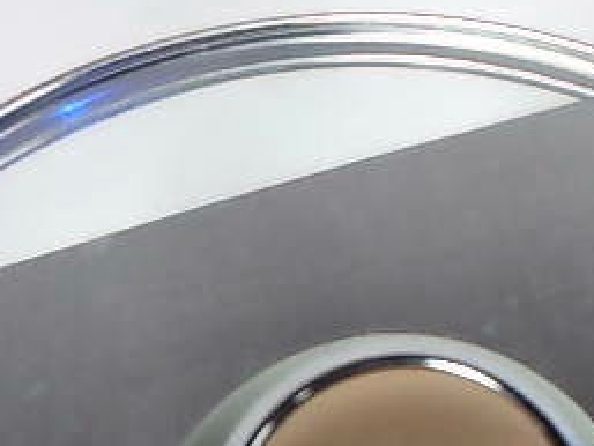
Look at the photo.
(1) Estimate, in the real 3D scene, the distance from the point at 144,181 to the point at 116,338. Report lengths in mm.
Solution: They're about 140 mm apart.
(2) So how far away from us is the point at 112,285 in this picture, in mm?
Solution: Depth: 860 mm.
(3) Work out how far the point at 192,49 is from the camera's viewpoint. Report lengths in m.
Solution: Its depth is about 0.178 m.
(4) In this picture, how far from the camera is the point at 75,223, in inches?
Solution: It's 35.3 in away.
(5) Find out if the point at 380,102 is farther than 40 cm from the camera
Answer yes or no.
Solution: Yes
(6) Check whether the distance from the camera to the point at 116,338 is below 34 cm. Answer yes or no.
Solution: No
